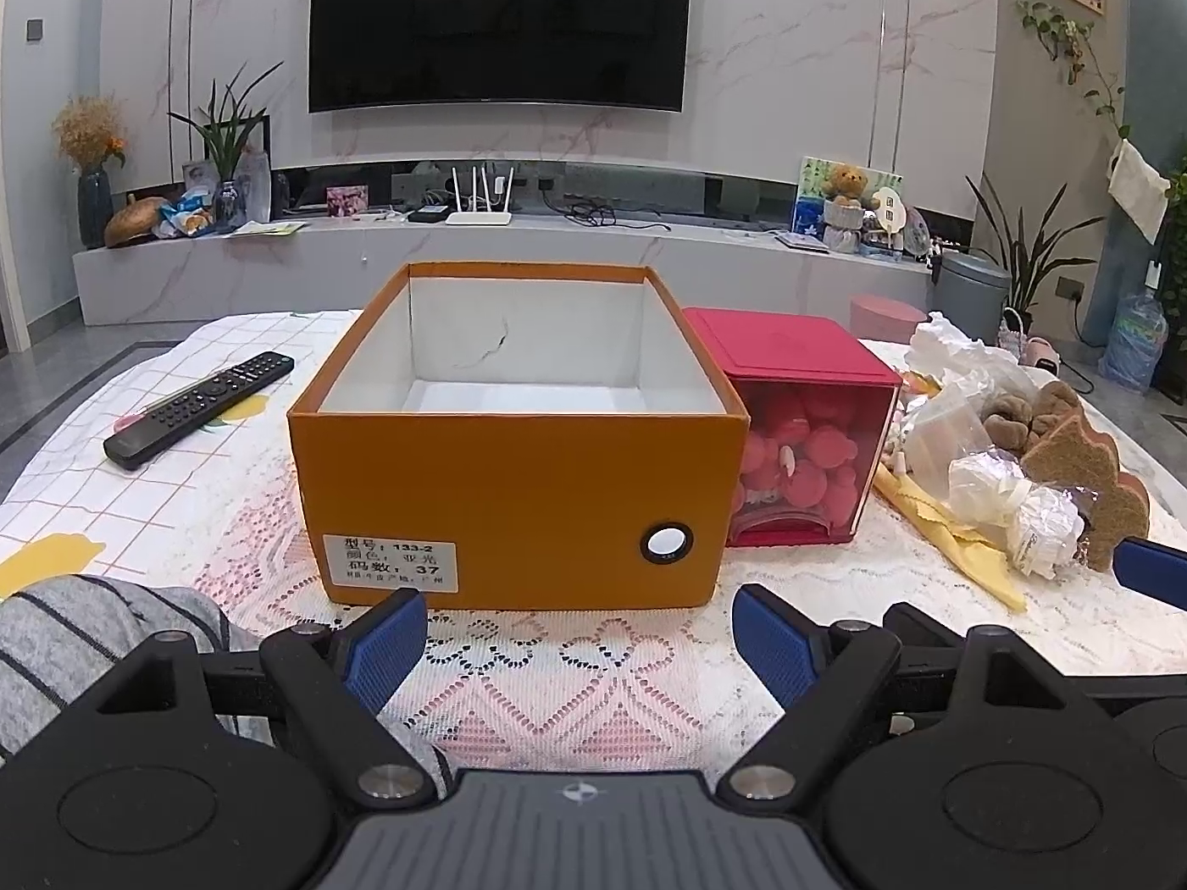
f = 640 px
Does the empty orange cardboard box fit in 4 inches of space side to side? (yes/no)
No.

Length of the straight line joining the yellow cloth at (956, 538) and the brown scalloped sponge at (1085, 474)?
4.6 inches.

When you look at this picture and think about how far things are from the camera, which would you say is nearer, the yellow cloth or the black remote?
The yellow cloth.

Give the 3D distance separating the black remote at (200, 407) and the empty orange cardboard box at (521, 465).
13.7 inches.

Ranking the empty orange cardboard box and the brown scalloped sponge by distance from the camera, which comes out farther?
The brown scalloped sponge.

